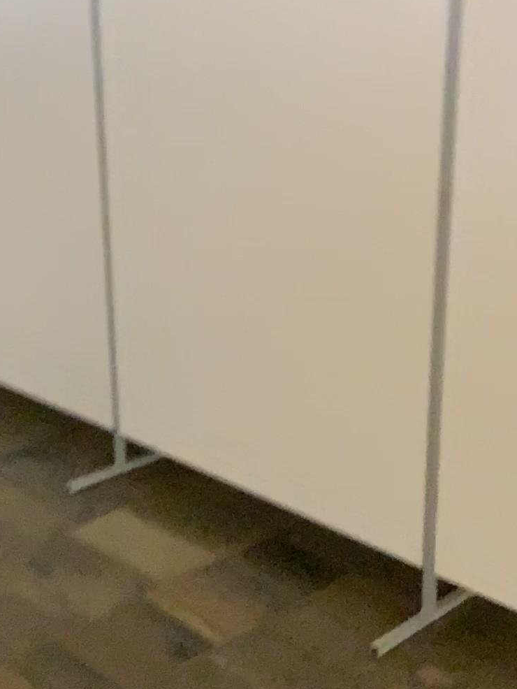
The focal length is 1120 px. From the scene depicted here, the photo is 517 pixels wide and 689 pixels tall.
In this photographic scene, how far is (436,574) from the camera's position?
2698mm

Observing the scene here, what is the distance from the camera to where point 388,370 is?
2.65 metres

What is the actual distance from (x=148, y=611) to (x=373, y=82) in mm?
1398

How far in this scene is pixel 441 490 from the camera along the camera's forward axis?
262 cm

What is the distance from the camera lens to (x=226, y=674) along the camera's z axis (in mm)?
2560

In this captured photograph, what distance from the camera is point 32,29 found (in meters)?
3.36

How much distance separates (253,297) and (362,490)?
1.89 ft

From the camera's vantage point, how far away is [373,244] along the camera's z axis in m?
2.60

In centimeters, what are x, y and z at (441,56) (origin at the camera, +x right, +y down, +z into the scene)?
(38, -60, 236)

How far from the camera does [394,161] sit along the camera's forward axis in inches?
98.7

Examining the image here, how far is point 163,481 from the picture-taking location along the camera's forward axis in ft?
11.5

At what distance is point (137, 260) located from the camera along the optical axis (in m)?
3.26

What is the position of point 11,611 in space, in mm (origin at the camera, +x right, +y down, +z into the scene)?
(-622, 674, 2810)

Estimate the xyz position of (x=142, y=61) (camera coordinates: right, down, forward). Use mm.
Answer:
(-316, -773, 3055)

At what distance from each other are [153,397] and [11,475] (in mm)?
580
